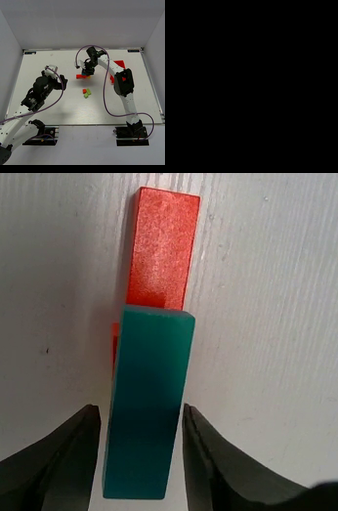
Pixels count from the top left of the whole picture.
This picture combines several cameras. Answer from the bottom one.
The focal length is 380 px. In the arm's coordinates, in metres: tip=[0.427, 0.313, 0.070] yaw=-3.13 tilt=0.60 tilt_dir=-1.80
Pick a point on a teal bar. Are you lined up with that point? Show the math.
Teal bar: at (147, 400)
Where the gripper would land if lowered straight down: (140, 413)
Error right in the image ≈ 0.001 m
Error up in the image ≈ 0.009 m
Image right, in the arm's axes = (cos(yaw), sin(yaw)) = (cos(-3.13), sin(-3.13)) = (-1.000, -0.012)
Image up, in the arm's axes = (-sin(yaw), cos(yaw)) = (0.012, -1.000)
Move = error right * image right + error up * image up = 0.001 * (-1.000, -0.012) + 0.009 * (0.012, -1.000) = (-0.001, -0.009) m
Goal = tip + move = (0.427, 0.313) + (-0.001, -0.009) = (0.426, 0.304) m
Length of the move = sqrt((-0.001)^2 + (-0.009)^2) = 0.009 m
Lined up (within 0.02 m)? 0.009 < 0.02, so yes
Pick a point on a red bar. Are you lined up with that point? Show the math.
Red bar: at (163, 247)
Where the gripper would land if lowered straight down: (140, 413)
Error right in the image ≈ 0.013 m
Error up in the image ≈ 0.062 m
Image right, in the arm's axes = (cos(yaw), sin(yaw)) = (cos(-3.13), sin(-3.13)) = (-1.000, -0.012)
Image up, in the arm's axes = (-sin(yaw), cos(yaw)) = (0.012, -1.000)
Move = error right * image right + error up * image up = 0.013 * (-1.000, -0.012) + 0.062 * (0.012, -1.000) = (-0.012, -0.062) m
Goal = tip + move = (0.427, 0.313) + (-0.012, -0.062) = (0.415, 0.251) m
Length of the move = sqrt((-0.012)^2 + (-0.062)^2) = 0.063 m
Lined up (within 0.02 m)? 0.063 >= 0.02, so no
